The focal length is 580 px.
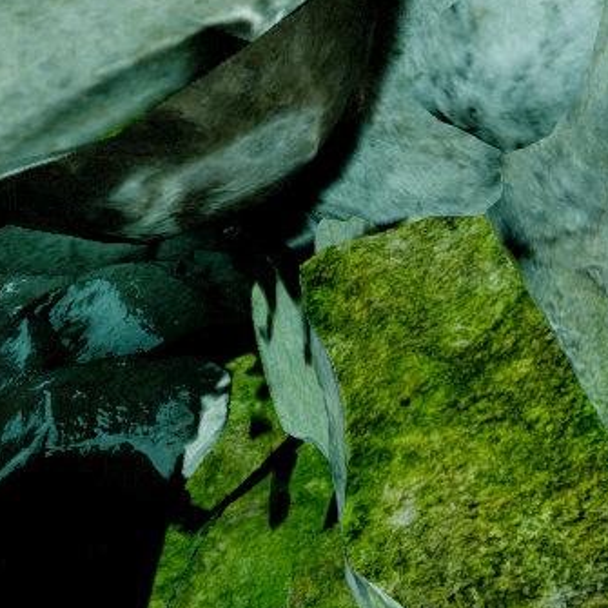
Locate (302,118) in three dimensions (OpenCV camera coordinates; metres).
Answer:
(0.00, -0.41, 1.24)

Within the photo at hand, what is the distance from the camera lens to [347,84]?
1327 mm

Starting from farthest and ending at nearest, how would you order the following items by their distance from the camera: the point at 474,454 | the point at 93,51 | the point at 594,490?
the point at 474,454, the point at 594,490, the point at 93,51

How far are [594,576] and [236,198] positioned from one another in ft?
3.69

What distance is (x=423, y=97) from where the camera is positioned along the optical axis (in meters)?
1.33

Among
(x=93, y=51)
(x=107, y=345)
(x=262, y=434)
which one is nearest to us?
(x=93, y=51)

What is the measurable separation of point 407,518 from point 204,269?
11331mm

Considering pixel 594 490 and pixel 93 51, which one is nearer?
pixel 93 51

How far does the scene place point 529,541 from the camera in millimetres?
1191

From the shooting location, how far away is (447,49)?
3.74 feet

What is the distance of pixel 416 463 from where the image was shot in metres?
1.42

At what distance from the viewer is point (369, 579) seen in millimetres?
1322

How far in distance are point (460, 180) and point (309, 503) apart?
604 cm

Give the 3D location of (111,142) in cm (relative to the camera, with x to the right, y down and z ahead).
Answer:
(-34, -30, 106)

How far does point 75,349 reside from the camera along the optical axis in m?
11.1

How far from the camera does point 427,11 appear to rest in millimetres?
1120

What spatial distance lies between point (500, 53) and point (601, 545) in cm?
98

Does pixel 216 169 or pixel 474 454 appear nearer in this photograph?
pixel 216 169

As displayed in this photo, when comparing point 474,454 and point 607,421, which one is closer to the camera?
point 607,421

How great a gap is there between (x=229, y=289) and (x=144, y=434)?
3.77 metres

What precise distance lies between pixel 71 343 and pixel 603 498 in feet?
36.5

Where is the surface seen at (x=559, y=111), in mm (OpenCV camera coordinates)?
(523, -393, 1096)

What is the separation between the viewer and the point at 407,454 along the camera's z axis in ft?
4.75
